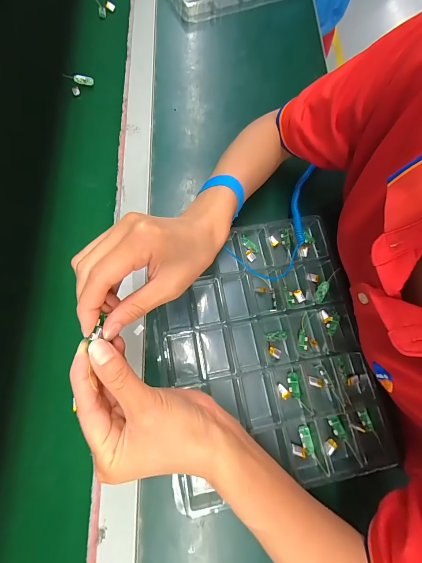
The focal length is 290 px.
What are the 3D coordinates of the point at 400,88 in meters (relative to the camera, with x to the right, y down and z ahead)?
(0.150, -0.155, 0.216)

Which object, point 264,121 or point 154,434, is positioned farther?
point 264,121

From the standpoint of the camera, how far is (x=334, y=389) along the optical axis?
35.8cm

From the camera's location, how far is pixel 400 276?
236 mm

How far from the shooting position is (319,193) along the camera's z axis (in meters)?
0.44

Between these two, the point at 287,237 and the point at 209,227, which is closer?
the point at 209,227

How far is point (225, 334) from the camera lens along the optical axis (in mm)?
365

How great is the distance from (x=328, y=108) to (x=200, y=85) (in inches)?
10.00

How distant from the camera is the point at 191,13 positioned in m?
0.45

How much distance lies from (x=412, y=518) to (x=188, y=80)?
1.891 feet

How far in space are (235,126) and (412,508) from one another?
47.7 cm

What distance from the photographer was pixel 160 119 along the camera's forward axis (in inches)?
16.35

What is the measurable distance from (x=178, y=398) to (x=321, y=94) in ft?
1.02

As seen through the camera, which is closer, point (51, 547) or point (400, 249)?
point (400, 249)

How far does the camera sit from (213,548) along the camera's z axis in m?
0.33

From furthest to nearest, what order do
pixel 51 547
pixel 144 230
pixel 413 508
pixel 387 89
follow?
pixel 51 547 → pixel 413 508 → pixel 387 89 → pixel 144 230

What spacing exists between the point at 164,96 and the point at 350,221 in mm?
337

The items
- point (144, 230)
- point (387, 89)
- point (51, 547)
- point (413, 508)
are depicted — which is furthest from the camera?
point (51, 547)

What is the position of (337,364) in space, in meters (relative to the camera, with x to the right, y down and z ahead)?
(0.151, 0.096, 0.367)

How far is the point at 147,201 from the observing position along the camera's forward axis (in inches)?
15.58

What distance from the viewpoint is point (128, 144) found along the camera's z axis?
409mm

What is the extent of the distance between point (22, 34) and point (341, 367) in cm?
83.5

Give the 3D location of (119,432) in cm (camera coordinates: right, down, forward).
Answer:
(-6.2, 9.9, 20.5)
